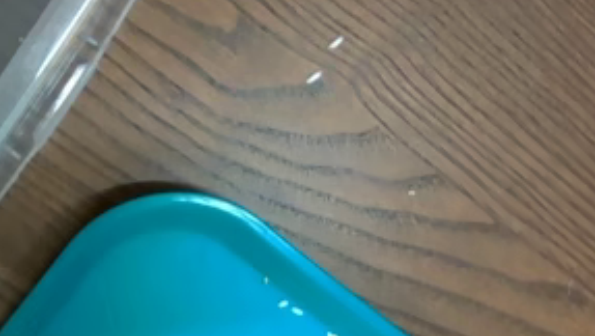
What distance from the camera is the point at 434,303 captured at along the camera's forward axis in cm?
28.0

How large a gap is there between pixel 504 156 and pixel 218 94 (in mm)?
117

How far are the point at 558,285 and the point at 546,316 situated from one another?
0.045ft

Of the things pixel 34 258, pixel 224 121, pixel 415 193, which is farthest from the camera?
pixel 415 193

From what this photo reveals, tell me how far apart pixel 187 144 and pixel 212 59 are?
31 mm

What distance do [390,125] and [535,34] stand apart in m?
0.067

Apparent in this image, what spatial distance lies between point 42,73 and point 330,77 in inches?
5.69

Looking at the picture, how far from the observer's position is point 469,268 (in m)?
0.284

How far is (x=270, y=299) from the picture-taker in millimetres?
255

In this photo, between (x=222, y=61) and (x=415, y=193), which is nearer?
(x=222, y=61)

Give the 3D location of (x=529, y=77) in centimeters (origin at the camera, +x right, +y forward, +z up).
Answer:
(8.7, 28.6, 3.4)

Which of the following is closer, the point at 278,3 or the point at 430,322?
the point at 278,3

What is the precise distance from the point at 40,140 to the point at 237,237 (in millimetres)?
78

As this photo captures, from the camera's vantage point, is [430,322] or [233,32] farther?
[430,322]

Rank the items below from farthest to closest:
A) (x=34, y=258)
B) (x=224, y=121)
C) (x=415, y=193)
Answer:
(x=415, y=193) → (x=224, y=121) → (x=34, y=258)

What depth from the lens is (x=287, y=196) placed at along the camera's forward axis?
25.7 centimetres

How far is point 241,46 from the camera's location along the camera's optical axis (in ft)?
0.816

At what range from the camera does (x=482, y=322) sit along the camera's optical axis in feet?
0.943

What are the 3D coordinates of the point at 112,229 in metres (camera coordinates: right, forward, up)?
(-0.065, 0.230, -0.021)

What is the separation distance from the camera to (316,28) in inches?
10.14

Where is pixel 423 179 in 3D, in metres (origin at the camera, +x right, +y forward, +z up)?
(0.047, 0.275, -0.005)

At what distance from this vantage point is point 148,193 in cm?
24.1

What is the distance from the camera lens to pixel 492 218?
28.5 centimetres
